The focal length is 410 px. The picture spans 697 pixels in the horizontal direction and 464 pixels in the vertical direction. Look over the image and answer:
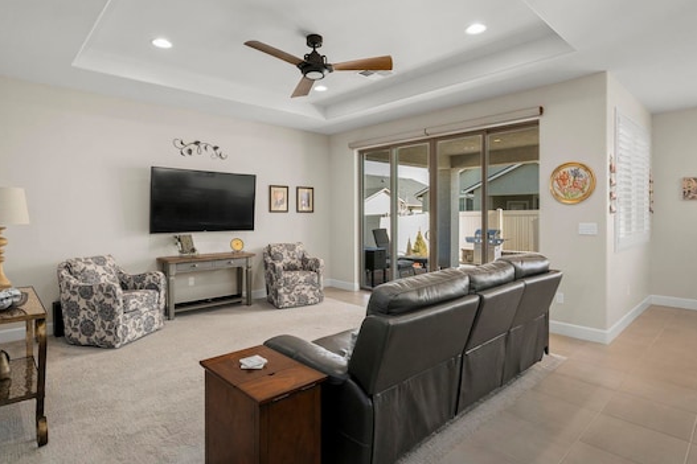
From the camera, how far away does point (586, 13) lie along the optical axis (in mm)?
2835

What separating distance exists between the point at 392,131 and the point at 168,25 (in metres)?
3.48

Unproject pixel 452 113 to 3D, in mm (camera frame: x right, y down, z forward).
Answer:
(1369, -1566, 5316)

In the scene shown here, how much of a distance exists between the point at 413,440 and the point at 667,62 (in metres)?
4.02

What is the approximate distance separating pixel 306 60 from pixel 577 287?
3511 mm

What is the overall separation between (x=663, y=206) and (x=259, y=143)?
5.82 m

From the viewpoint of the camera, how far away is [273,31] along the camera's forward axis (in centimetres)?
350

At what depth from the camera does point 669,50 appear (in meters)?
3.46

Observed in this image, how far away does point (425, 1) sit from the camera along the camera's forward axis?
120 inches

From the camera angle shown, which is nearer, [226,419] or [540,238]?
[226,419]

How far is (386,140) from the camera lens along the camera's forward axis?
20.2ft

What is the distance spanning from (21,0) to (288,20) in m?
1.81

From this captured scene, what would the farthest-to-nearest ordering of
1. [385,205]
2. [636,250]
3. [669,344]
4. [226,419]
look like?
1. [385,205]
2. [636,250]
3. [669,344]
4. [226,419]

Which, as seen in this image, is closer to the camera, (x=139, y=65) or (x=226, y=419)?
(x=226, y=419)

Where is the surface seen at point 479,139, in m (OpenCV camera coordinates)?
(1.68, -1.20, 5.23)

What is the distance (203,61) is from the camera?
4.25 metres

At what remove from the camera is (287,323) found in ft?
16.1

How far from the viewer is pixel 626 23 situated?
2.96m

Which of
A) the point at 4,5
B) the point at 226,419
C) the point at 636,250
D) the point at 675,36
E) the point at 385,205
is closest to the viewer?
the point at 226,419

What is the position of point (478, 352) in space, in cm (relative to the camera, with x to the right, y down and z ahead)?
(83, 76, 265)

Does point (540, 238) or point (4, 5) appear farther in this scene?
point (540, 238)

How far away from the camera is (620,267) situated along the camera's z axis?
4.52 metres

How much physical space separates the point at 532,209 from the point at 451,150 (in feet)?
4.69
